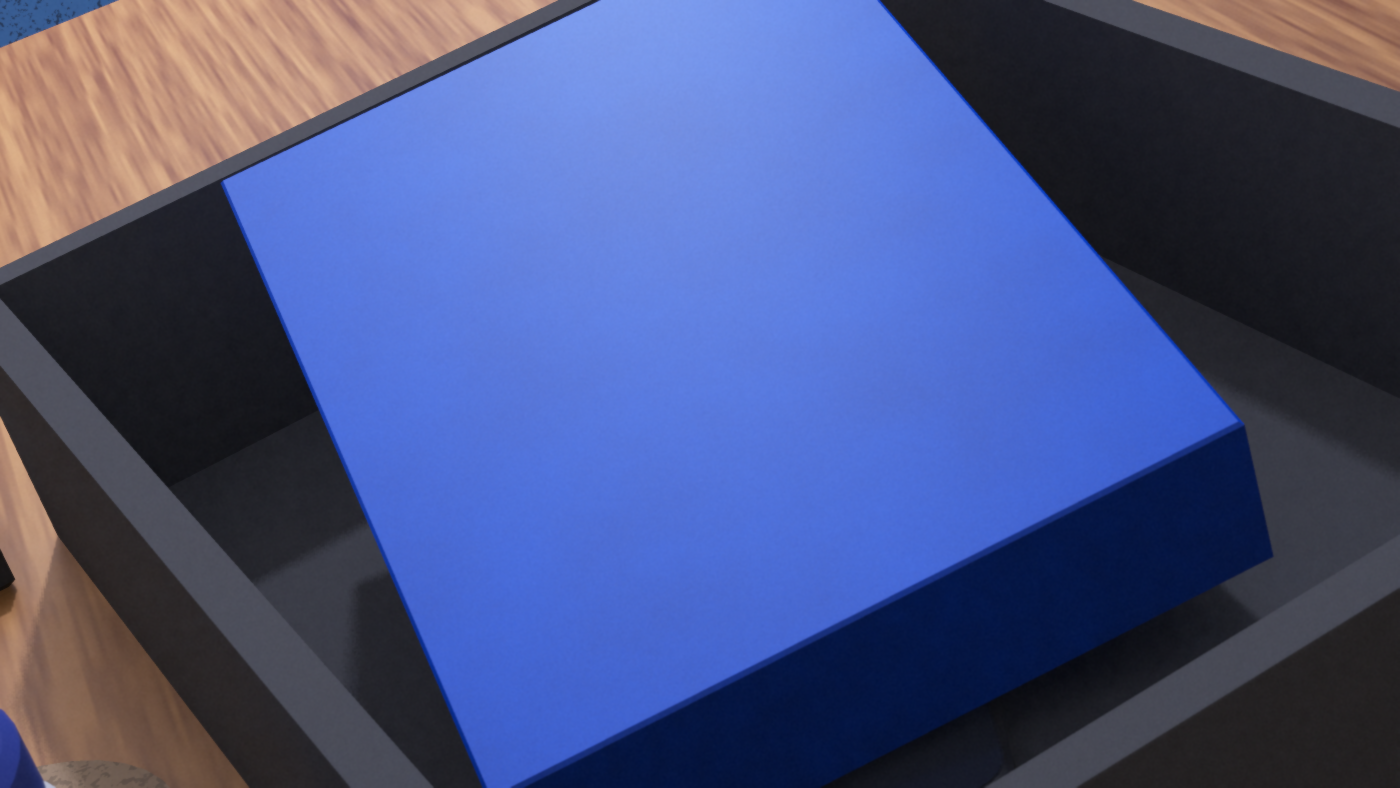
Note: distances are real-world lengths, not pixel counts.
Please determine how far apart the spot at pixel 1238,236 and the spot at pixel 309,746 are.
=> The spot at pixel 309,746 lies at a distance from the spot at pixel 1238,236 of about 261 millimetres.
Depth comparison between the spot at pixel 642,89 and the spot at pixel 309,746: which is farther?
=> In terms of distance to the camera, between the spot at pixel 642,89 and the spot at pixel 309,746 the larger belongs to the spot at pixel 642,89.
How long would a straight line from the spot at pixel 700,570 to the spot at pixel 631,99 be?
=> The estimated distance from the spot at pixel 631,99 to the spot at pixel 700,570 is 153 millimetres.
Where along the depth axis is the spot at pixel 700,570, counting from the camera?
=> From the viewpoint of this photo, the spot at pixel 700,570 is 529 millimetres away.
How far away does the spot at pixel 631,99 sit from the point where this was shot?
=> The camera depth at the spot at pixel 631,99 is 643 millimetres.
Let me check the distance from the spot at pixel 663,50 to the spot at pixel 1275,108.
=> The vector from the spot at pixel 663,50 to the spot at pixel 1275,108 has a length of 144 millimetres.
